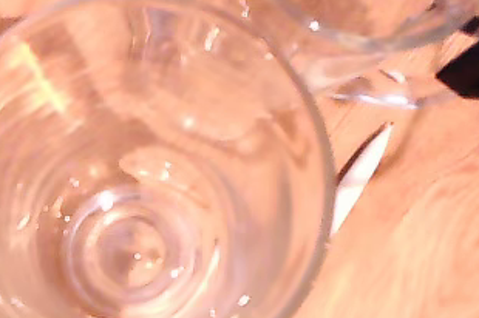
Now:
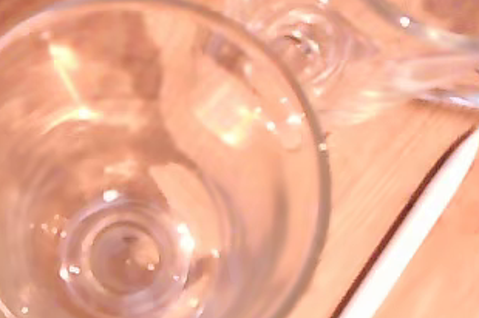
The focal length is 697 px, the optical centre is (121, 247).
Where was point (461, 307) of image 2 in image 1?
[374, 288]
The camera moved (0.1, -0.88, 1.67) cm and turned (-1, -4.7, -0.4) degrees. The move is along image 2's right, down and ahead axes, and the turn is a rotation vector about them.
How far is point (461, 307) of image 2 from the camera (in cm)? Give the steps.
Same point in image 1: (374, 288)
Lens distortion: small
Corrected for the turn = (374, 288) rotated by (1, 4.7, 0.4) degrees = (440, 279)
Shift in y = 279 - 307 = -28 px
Pixels from centre = 279 - 247 = 32 px
Depth = (focal length * move down - pixels from centre * move ahead) / shift = (697 * (-0.88) - 32 * 1.67) / (-28) = (-613.36 - 53.44) / (-28) = -666.8 / (-28) = 23.8 cm
